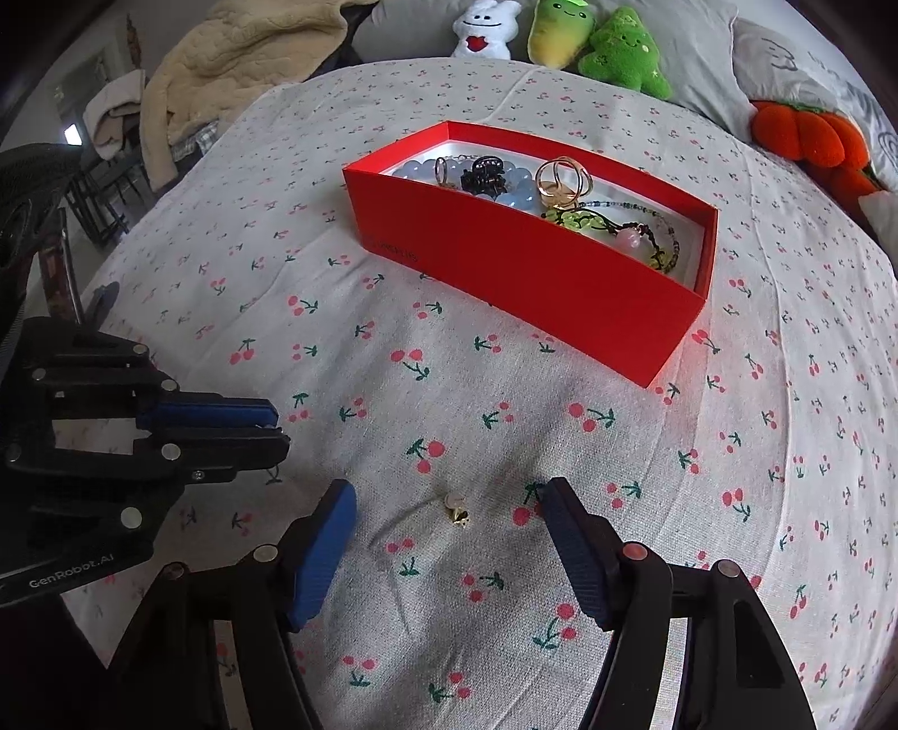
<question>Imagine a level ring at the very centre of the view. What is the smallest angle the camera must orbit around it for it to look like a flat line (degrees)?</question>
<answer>56</answer>
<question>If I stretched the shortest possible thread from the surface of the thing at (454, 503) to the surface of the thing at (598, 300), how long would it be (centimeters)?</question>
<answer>7.8</answer>
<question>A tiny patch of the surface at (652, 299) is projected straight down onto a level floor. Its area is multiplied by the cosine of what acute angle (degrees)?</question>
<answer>87</answer>
